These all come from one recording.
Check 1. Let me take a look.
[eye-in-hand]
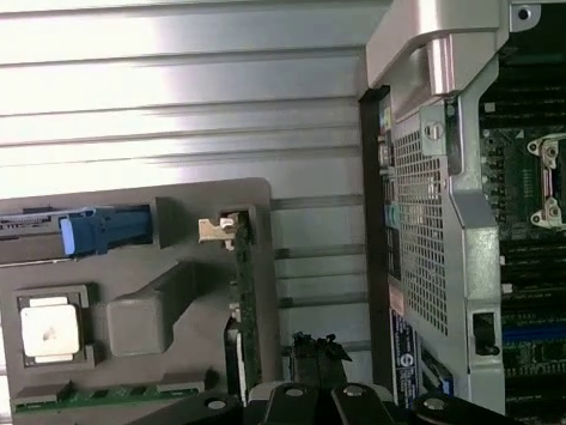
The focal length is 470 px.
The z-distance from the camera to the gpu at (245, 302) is 30.7 centimeters.
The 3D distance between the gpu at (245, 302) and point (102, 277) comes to 13.7 centimeters.
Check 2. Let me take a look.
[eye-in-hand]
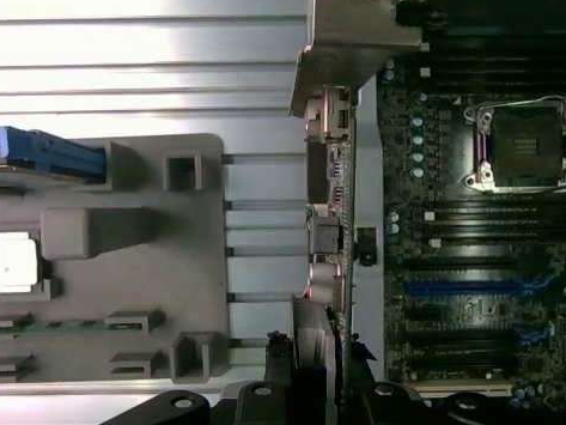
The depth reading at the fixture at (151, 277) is 40.7 centimeters.
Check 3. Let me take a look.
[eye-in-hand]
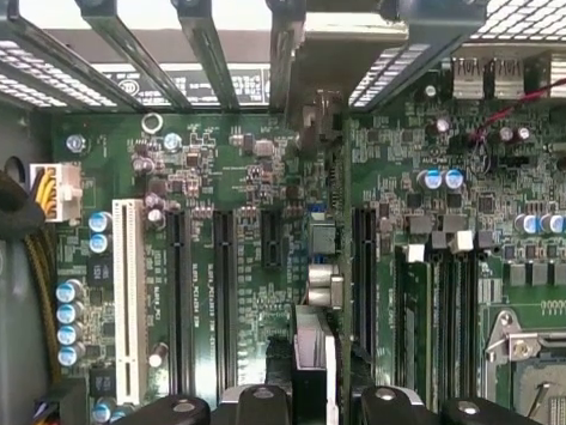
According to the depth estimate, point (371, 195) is 21.2 centimeters from the camera.
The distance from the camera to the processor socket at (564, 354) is 21.5 centimeters.
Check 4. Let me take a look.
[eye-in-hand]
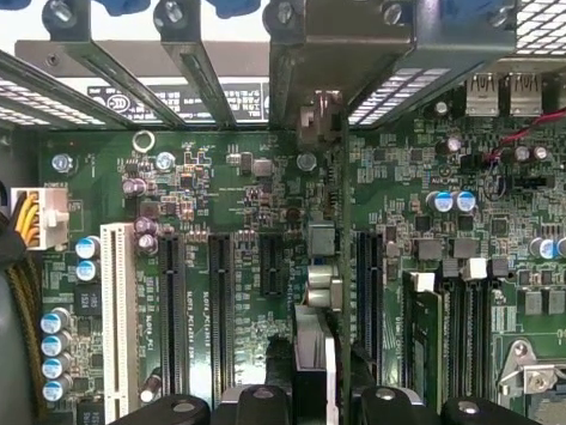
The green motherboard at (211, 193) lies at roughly 19.7 centimeters from the camera.
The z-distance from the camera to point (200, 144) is 19.6 centimeters.
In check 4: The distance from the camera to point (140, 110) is 17.7 centimeters.
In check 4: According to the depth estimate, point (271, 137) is 19.7 centimeters from the camera.
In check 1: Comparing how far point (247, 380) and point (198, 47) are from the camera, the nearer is point (247, 380).
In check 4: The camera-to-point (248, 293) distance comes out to 19.8 centimeters.
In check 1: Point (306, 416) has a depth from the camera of 9.5 centimeters.
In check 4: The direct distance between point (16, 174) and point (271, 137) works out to 10.4 centimeters.
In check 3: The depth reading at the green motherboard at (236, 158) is 21.0 centimeters.
